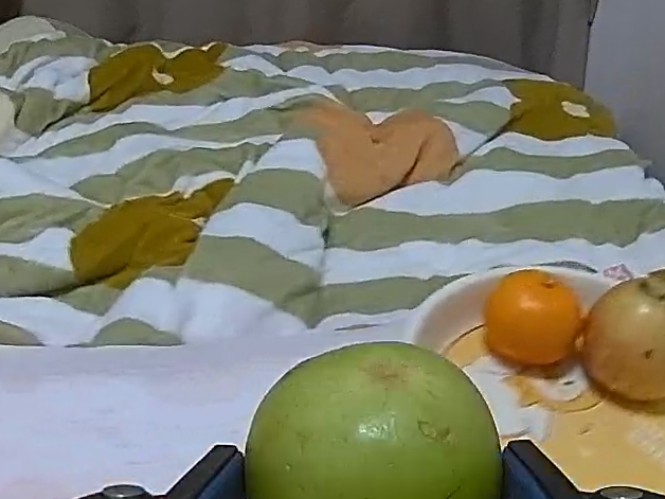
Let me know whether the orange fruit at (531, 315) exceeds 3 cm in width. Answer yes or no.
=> Yes
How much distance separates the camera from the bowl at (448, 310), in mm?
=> Looks like 468 mm.
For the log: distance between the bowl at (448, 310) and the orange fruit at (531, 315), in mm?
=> Best guess: 50 mm.
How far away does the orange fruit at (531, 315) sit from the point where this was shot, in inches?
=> I'd say 17.6 in.
